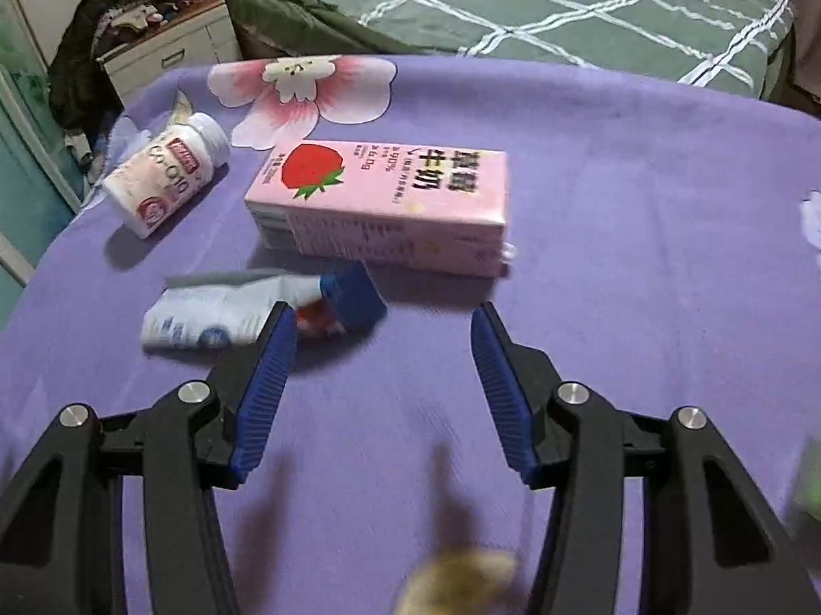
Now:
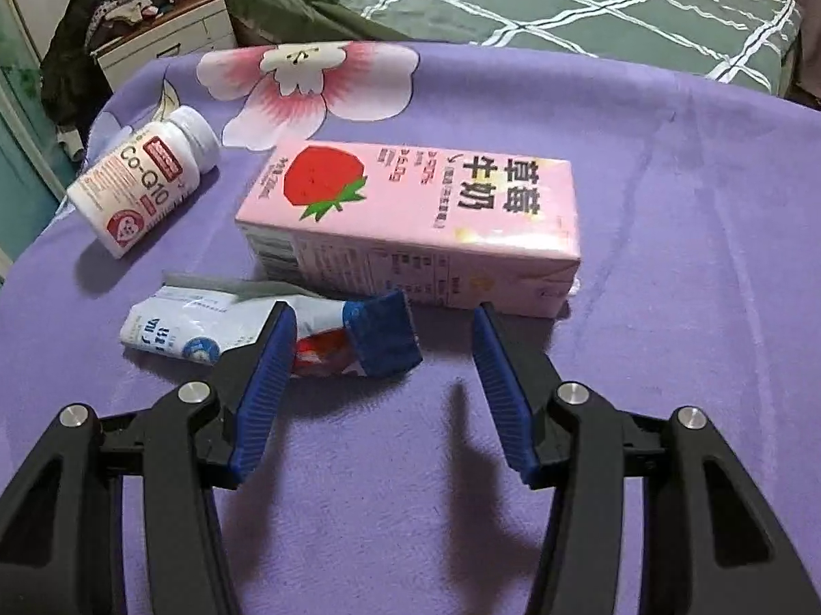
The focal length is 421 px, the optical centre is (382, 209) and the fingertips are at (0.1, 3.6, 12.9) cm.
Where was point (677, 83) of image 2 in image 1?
[626, 84]
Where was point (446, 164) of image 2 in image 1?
[406, 155]
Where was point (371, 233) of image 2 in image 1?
[346, 208]
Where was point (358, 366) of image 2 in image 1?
[339, 325]
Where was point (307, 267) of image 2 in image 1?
[299, 236]
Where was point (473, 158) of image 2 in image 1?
[428, 150]
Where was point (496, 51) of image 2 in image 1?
[468, 60]
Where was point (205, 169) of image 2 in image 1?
[218, 164]
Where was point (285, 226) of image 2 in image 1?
[282, 203]
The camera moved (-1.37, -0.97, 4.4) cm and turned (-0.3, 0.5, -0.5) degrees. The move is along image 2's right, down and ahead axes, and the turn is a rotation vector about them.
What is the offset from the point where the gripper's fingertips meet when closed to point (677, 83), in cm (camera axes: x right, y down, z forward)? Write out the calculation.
In image 1: (626, 84)
Lens distortion: too large to triangulate
Depth ~ 20.6 cm
Right of the camera ~ 18.3 cm
Down from the camera ~ -7.8 cm
From the fingertips = (right, down, depth) - fingertips = (18.3, -7.8, 20.6) - (0.1, 3.6, 12.9) = (18.2, -11.4, 7.7) cm
Between the fingers? no
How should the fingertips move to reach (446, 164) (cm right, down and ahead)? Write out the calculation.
In image 1: (406, 155)
Lens distortion: small
Without the rotation = (406, 155) rotated by (0.3, -0.5, 0.5) degrees = (403, 153)
Disparity in x = 403 - 446 = -43 px
Pixels from centre = 403 - 382 = 21 px
Depth = (focal length * move right - pixels from centre * move ahead) / disparity = (421 * (-1.37) - 21 * 4.4) / (-43) = (-576.77 - 92.4) / (-43) = -669.17 / (-43) = 15.6 cm
Right of the camera = (x - centre x) * depth / focal length = (446 - 382) * 15.6 / 421 = 2.4 cm
Down from the camera = (y - centre y) * depth / focal length = (164 - 209) * 15.6 / 421 = -1.7 cm
From the fingertips = (right, down, depth) - fingertips = (2.4, -1.7, 15.6) - (0.1, 3.6, 12.9) = (2.3, -5.3, 2.7) cm
Between the fingers? no
